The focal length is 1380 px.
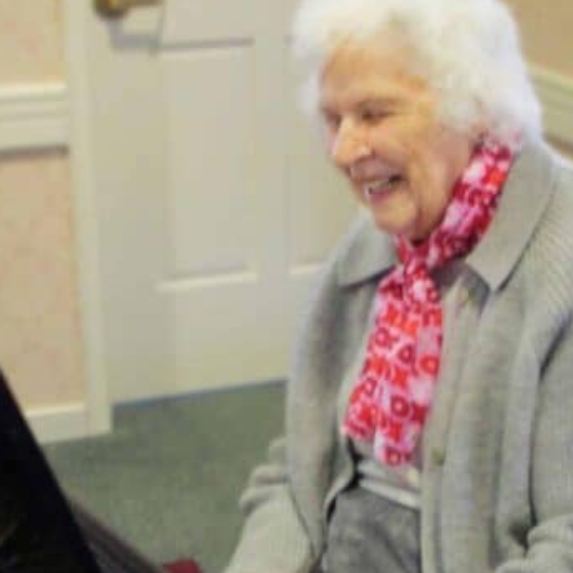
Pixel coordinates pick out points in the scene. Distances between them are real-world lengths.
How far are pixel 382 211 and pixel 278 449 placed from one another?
397 mm

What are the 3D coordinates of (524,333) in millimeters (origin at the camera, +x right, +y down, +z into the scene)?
(225, 44, 1303)

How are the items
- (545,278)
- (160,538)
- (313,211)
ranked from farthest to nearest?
(313,211), (160,538), (545,278)

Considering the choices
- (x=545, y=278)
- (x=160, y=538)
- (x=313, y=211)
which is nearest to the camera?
(x=545, y=278)

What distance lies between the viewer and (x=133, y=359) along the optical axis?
3350 mm

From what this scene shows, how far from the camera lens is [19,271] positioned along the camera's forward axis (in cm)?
302

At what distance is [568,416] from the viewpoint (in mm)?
1277

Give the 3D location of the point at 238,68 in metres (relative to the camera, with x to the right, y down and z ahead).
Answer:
(-0.11, -0.51, 3.24)

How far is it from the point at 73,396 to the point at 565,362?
204 cm

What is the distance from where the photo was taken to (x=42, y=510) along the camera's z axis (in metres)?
0.85

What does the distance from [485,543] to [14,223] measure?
6.01 ft

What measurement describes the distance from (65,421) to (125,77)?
798 mm

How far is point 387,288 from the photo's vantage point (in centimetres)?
149

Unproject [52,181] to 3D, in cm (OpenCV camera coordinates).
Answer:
(-51, -23, 297)

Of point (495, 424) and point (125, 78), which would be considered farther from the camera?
point (125, 78)

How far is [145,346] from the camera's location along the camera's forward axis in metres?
3.35

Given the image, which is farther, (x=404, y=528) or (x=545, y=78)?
(x=545, y=78)

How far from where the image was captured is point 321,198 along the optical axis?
3426 millimetres

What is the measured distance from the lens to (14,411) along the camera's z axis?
800mm

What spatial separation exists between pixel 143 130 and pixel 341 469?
1.77 m

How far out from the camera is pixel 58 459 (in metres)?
3.09

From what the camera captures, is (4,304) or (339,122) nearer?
(339,122)

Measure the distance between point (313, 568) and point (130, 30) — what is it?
181 centimetres
